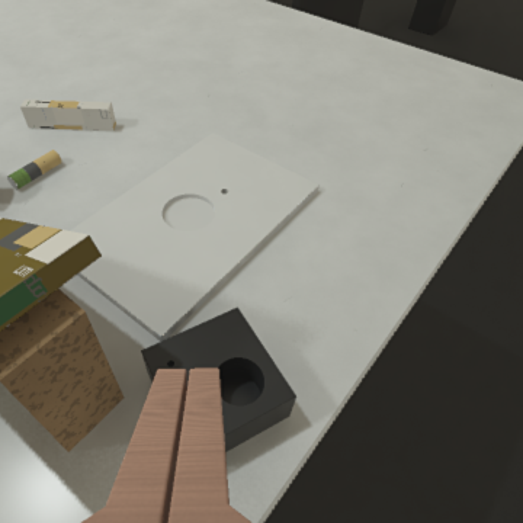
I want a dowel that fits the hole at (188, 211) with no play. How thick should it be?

45 millimetres.

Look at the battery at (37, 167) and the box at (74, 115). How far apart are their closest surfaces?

51 millimetres.

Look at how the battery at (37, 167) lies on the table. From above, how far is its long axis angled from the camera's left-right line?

55°.

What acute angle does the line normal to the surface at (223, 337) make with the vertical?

0°.

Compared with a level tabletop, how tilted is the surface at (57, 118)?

90°.

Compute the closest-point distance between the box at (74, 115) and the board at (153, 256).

89 millimetres.

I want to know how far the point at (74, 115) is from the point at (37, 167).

81 millimetres.

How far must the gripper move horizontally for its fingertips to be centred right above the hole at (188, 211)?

213 millimetres.

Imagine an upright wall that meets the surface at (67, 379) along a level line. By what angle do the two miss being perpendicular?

90°.

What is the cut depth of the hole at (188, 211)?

5 millimetres.

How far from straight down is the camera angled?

40°.

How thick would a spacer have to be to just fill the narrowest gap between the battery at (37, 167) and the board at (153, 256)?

82 millimetres.

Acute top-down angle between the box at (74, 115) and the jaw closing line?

4°.

